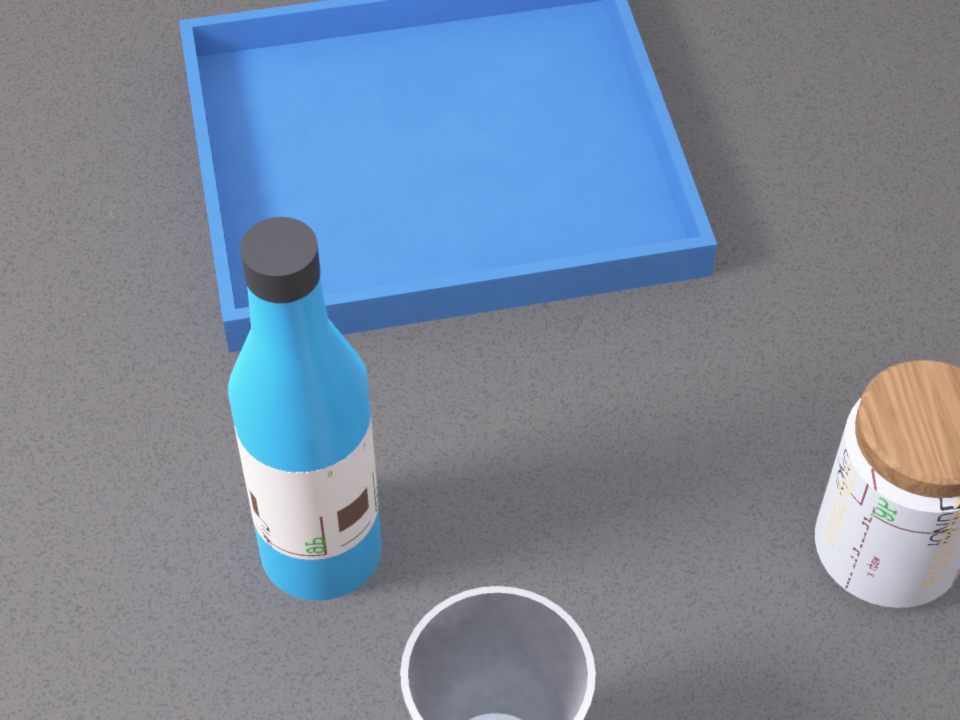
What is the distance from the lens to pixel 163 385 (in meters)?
0.921

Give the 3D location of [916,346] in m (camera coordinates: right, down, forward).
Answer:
(0.234, -0.007, 0.937)

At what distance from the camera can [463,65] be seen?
41.64 inches

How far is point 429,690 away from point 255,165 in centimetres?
37.4

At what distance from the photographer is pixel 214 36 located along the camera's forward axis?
1051 millimetres

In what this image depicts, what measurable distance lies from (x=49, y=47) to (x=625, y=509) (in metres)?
0.471

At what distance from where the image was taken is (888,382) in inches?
30.83

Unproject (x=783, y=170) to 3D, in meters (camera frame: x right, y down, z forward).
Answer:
(0.176, -0.110, 1.012)

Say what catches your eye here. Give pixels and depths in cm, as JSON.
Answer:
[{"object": "tray", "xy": [442, 154], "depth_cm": 101.5}]

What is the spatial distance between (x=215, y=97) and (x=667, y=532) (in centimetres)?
38.9

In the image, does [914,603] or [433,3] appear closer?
[914,603]

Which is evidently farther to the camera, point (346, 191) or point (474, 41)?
point (474, 41)

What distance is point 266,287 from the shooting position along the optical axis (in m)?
0.675

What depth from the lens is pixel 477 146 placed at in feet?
3.341

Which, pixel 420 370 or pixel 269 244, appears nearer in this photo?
pixel 269 244

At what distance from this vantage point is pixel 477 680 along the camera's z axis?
0.785 metres

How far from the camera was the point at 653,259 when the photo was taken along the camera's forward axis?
3.093ft

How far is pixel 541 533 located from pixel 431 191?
23.1 centimetres
